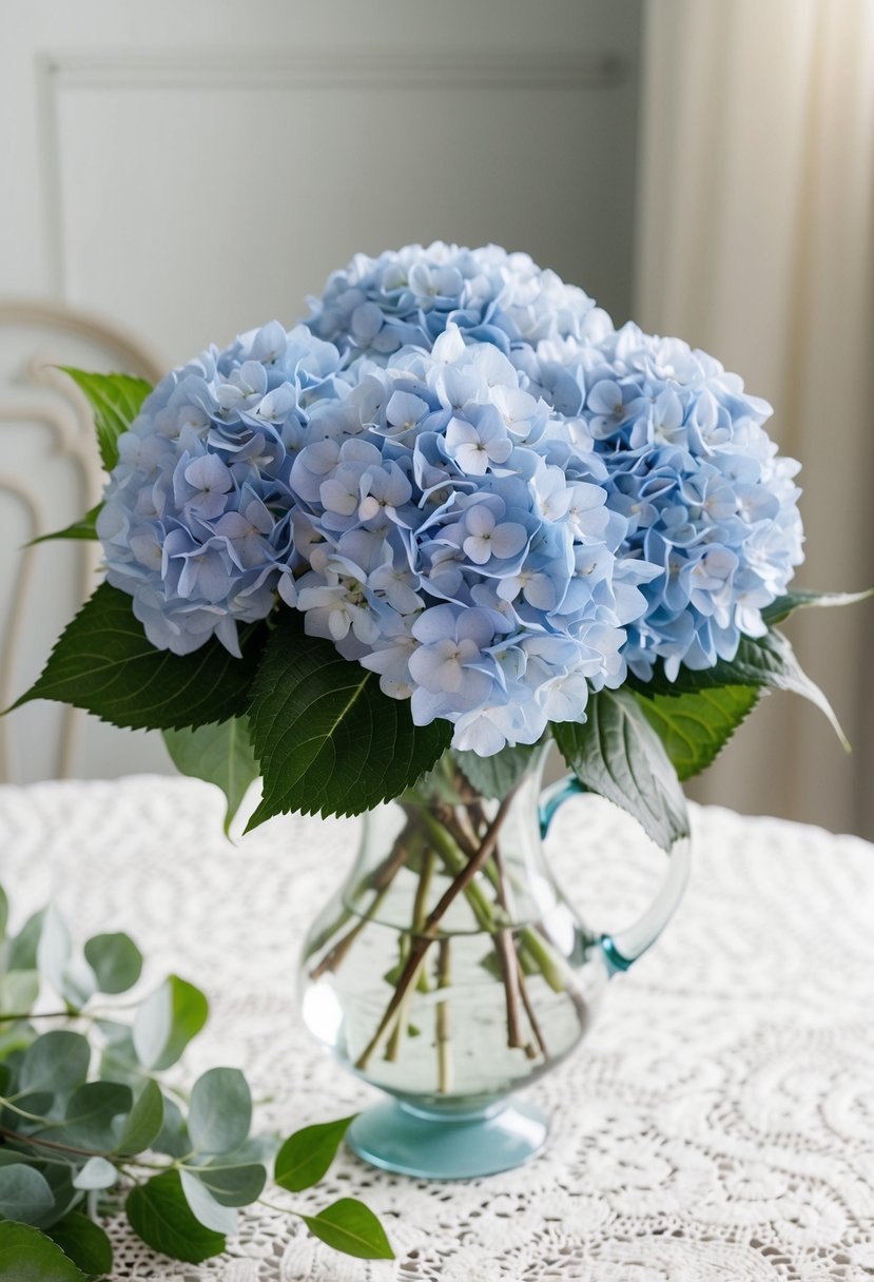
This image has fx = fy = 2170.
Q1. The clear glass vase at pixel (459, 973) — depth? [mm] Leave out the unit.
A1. 1016

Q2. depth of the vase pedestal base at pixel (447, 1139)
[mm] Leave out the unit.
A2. 1049

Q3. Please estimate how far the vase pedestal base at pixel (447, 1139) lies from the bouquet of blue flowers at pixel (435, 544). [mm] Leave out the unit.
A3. 350

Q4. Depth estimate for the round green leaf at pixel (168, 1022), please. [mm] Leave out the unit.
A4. 1029

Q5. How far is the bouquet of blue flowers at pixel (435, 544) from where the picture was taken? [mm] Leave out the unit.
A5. 837

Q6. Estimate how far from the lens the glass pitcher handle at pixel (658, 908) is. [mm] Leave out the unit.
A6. 1046

